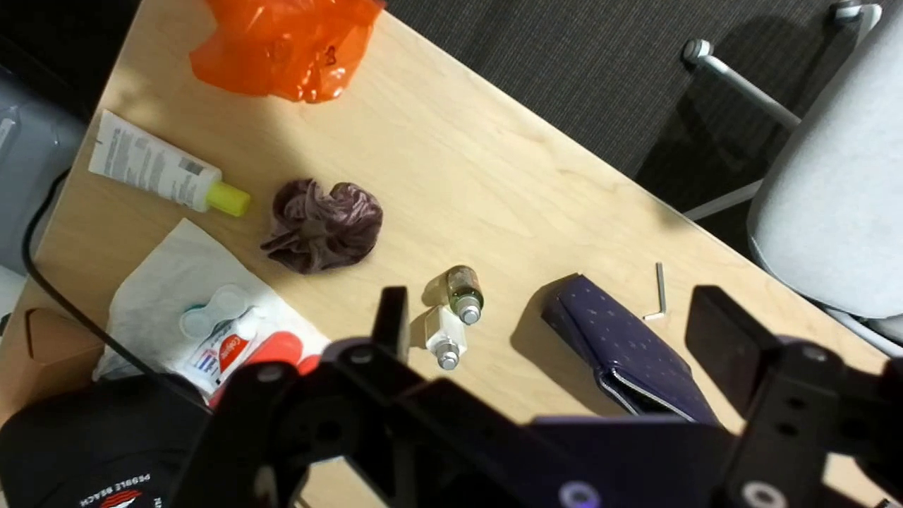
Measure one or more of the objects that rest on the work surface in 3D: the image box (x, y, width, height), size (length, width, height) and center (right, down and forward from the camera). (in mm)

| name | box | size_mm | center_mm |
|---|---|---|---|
| small glass bottle | [447, 265, 37, 60] | [26, 25, 79] | [11, 30, 446] |
| purple velvet scrunchie | [260, 179, 123, 95] | [93, 75, 38] | [-108, -23, 439] |

